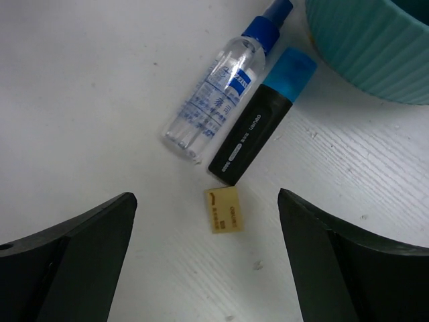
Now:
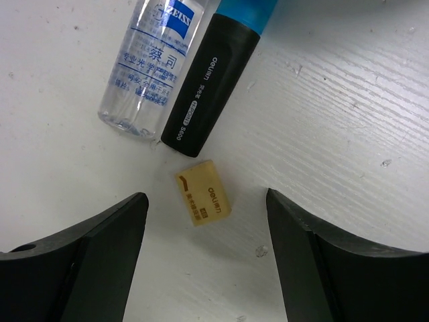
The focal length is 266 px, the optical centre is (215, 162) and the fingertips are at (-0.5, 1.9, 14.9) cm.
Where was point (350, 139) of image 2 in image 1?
[342, 194]
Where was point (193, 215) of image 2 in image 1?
[214, 224]
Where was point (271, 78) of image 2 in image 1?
[293, 136]
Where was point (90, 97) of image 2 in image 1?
[154, 118]
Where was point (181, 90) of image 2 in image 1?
[230, 132]
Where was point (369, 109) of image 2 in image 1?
[359, 175]
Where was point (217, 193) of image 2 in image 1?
[236, 212]
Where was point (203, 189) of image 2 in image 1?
[226, 206]
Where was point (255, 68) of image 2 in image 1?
[283, 126]
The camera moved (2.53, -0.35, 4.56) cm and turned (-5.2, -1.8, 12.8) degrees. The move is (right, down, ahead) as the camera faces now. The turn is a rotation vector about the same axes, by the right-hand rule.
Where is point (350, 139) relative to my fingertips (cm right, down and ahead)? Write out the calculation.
Same point in image 1: (342, 194)
Lens distortion: small
With the camera's turn undone = (342, 194) rotated by (5.2, 1.8, -12.8) degrees = (353, 140)
Disparity in x = 353 − 350 = 3 px, too small to triangulate
Estimated depth ≈ 14.0 cm
Right of the camera = (x − centre x) × depth / focal length = (350 − 215) × 14.0 / 266 = 7.1 cm
Down from the camera = (y − centre y) × depth / focal length = (139 − 162) × 14.0 / 266 = -1.2 cm
From the fingertips = (right, down, depth) − fingertips = (7.1, -1.2, 14.0) − (-0.5, 1.9, 14.9) = (7.6, -3.1, -0.9) cm
Between the fingers? no
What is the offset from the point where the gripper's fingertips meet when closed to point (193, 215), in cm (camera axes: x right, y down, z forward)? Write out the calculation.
Same point in image 1: (214, 224)
Lens distortion: small
With the camera's turn undone = (214, 224) rotated by (5.2, 1.8, -12.8) degrees = (233, 197)
Disparity in x = 233 − 193 = 40 px
Pixels from centre = 233 − 215 = 18 px
Depth = (focal length × move right − pixels from centre × move ahead) / disparity = (266 × 2.53 − 18 × 4.56) / 40 = (672.98 − 82.08) / 40 = 590.9 / 40 = 14.8 cm
Right of the camera = (x − centre x) × depth / focal length = (193 − 215) × 14.8 / 266 = -1.2 cm
Down from the camera = (y − centre y) × depth / focal length = (215 − 162) × 14.8 / 266 = 2.9 cm
From the fingertips = (right, down, depth) − fingertips = (-1.2, 2.9, 14.8) − (-0.5, 1.9, 14.9) = (-0.7, 1.0, -0.1) cm
Between the fingers? yes
